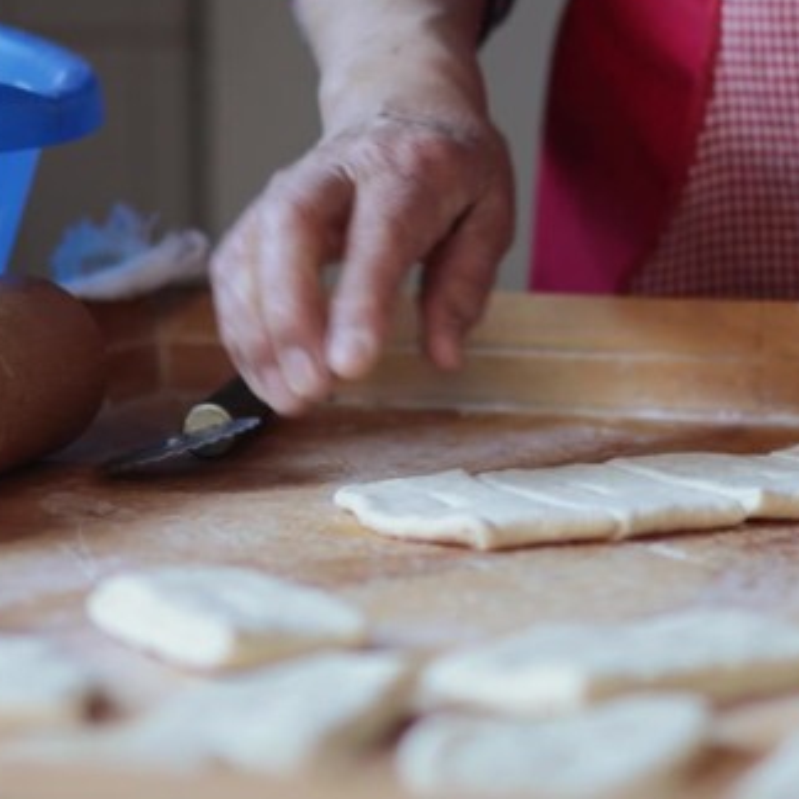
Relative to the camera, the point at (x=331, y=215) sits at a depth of 122.2 centimeters.
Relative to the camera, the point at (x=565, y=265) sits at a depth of 163.6 centimeters.
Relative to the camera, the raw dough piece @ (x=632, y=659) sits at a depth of 94.8 centimeters.
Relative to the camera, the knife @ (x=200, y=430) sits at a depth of 127.5 centimeters.
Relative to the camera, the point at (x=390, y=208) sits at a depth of 123.1 centimeters.
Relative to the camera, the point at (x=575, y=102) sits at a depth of 161.2 centimeters.
